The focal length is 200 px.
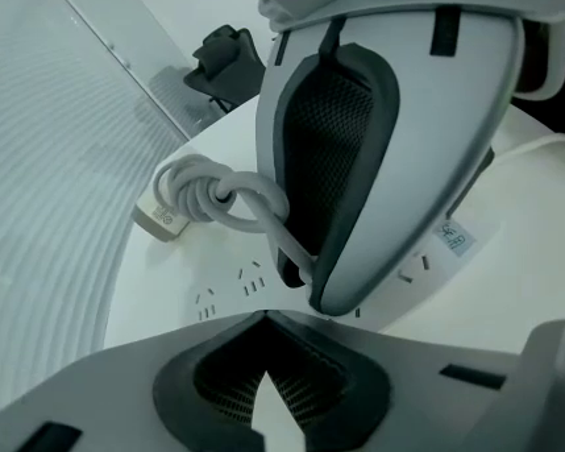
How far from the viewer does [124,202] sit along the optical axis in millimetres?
401

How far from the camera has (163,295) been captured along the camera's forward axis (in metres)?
0.197

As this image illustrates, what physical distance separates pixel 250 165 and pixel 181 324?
0.207 meters

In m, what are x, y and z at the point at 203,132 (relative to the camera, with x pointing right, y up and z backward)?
(-0.199, 0.240, -0.451)

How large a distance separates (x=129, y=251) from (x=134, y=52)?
96.2cm

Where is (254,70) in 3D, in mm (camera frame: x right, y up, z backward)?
(-162, 1009, -1068)

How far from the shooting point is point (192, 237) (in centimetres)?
21.7

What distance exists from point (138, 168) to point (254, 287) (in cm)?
56.9

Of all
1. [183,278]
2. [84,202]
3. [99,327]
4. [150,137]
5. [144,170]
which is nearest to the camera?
[183,278]

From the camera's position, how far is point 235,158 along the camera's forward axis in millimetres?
288

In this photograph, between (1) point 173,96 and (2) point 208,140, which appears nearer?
(2) point 208,140

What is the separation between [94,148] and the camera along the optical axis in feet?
1.122

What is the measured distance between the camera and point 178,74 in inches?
38.32

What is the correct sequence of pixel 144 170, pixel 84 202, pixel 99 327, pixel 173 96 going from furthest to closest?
pixel 173 96, pixel 144 170, pixel 84 202, pixel 99 327

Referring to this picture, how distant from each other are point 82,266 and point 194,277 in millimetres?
285

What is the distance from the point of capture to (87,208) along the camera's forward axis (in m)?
0.299

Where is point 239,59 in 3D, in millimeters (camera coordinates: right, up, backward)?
(-268, 1101, -1049)

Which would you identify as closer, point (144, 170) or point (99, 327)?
point (99, 327)

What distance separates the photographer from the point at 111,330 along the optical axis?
0.210 metres

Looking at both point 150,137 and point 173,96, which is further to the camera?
point 173,96

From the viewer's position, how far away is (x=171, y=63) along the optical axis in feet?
3.022

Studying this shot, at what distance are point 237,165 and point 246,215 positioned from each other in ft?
0.342

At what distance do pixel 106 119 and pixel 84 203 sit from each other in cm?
28.9
